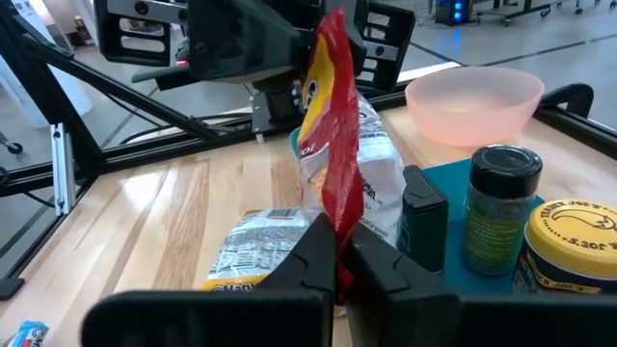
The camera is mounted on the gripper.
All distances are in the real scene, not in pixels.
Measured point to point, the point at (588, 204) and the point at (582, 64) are 353.9 centimeters apart.
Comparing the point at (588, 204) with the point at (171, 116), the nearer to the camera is the point at (588, 204).
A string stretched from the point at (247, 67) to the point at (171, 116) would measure 45.8 centimeters.
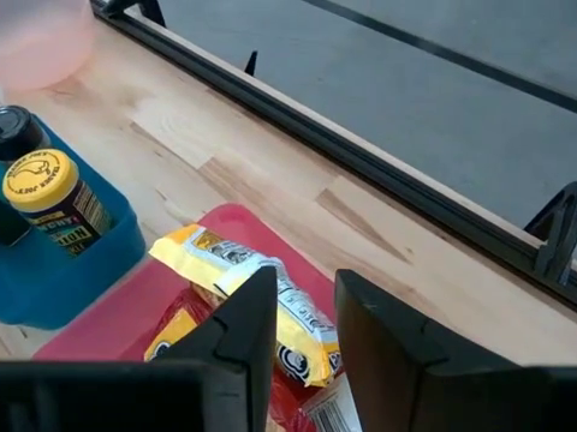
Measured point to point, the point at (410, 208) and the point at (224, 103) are 24.2 centimeters apart.
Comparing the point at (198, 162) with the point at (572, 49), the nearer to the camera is the point at (198, 162).
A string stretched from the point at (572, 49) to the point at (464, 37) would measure 46.3 centimeters.
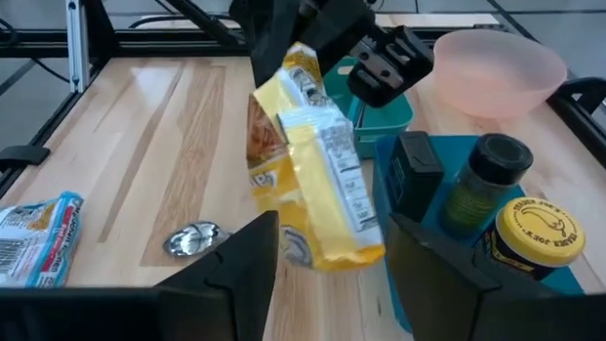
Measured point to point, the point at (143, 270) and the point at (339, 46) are 26.9 centimeters apart.
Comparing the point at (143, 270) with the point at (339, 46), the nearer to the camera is the point at (339, 46).
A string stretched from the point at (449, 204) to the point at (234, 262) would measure 29.5 centimeters.
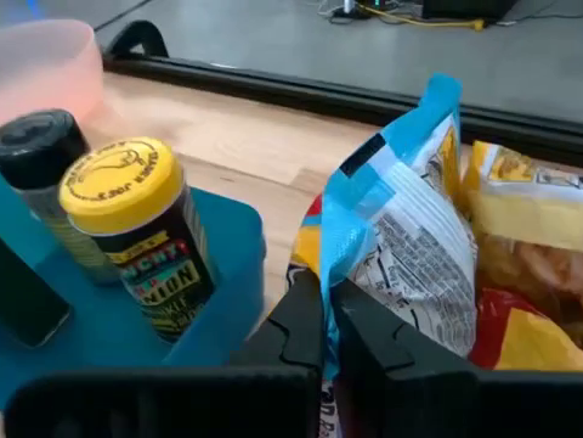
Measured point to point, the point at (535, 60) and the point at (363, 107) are 219.4 centimeters apart.
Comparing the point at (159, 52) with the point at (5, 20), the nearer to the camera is the point at (159, 52).
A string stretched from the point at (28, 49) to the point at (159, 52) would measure 14.4 centimeters.
